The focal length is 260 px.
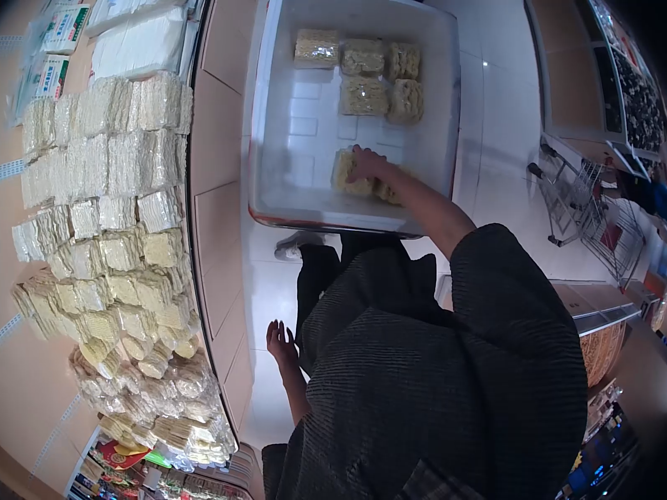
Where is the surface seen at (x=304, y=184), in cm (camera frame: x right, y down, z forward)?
(-9.1, -20.6, 78.8)

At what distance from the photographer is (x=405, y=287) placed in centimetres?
47.1

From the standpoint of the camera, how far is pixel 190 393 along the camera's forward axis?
33.15 inches

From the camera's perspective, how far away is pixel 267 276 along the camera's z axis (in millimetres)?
1599

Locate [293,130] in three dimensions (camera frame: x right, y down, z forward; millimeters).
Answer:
(-115, -368, 717)

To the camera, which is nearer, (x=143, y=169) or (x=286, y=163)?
(x=143, y=169)

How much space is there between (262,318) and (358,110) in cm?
152.6

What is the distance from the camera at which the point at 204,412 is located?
2.912 ft

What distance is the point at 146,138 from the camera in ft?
1.558

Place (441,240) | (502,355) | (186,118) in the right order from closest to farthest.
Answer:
1. (502,355)
2. (441,240)
3. (186,118)

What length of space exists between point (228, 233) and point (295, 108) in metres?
0.737

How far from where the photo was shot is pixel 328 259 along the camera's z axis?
4.184ft

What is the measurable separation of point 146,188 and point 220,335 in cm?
87.4

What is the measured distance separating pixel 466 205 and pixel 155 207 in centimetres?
171.7

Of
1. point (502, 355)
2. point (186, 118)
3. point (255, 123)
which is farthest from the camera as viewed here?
point (186, 118)

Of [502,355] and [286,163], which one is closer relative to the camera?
[502,355]

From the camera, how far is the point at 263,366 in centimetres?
197.0

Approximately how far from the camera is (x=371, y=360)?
0.313 metres

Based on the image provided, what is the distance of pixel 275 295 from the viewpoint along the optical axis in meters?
1.640

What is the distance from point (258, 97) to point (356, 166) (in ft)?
1.086

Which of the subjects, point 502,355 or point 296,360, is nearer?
point 502,355

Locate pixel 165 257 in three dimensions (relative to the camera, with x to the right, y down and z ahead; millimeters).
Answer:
(-528, 21, 683)

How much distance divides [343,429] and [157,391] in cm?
95.6
